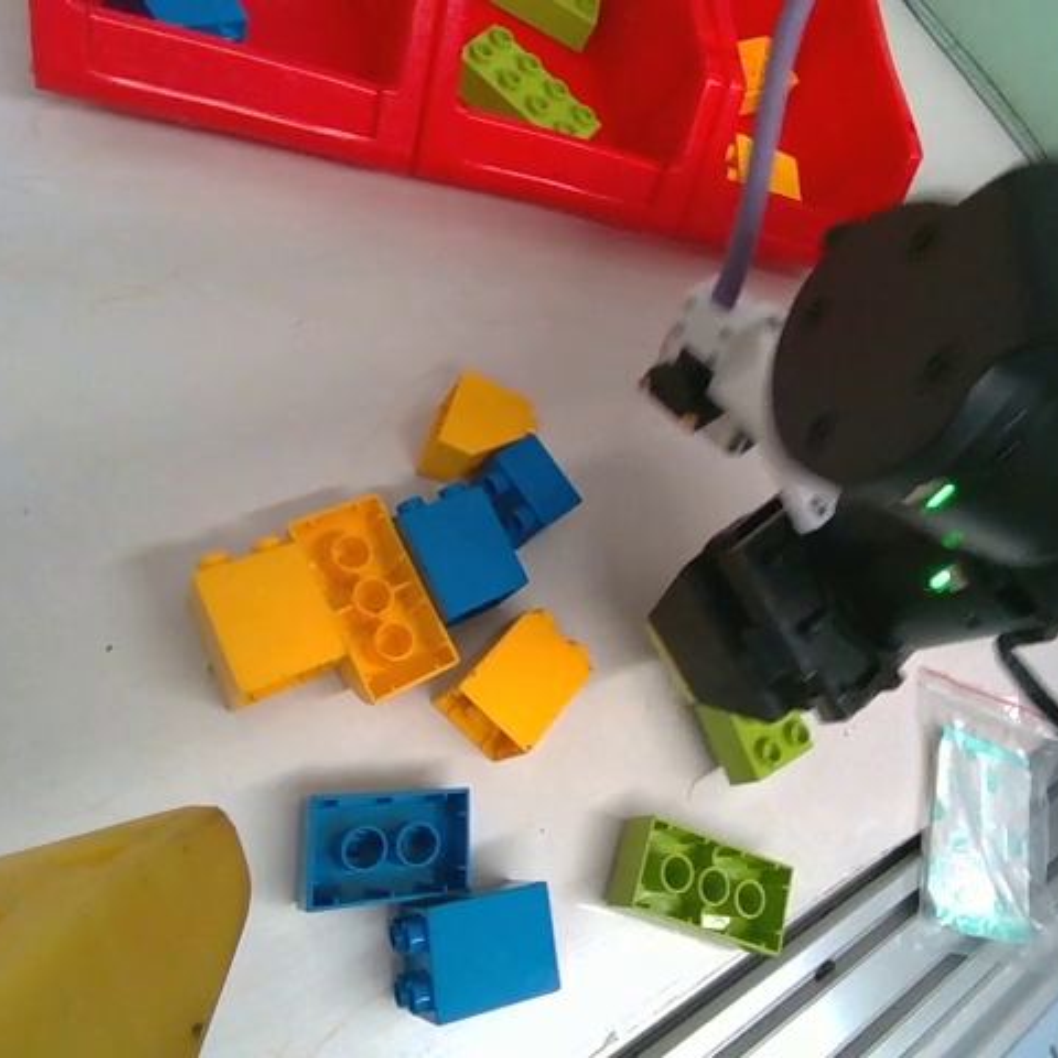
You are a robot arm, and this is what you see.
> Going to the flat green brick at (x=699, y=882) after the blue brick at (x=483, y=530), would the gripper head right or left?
right
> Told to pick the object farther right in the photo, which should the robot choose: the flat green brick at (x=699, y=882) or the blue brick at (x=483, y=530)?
the flat green brick
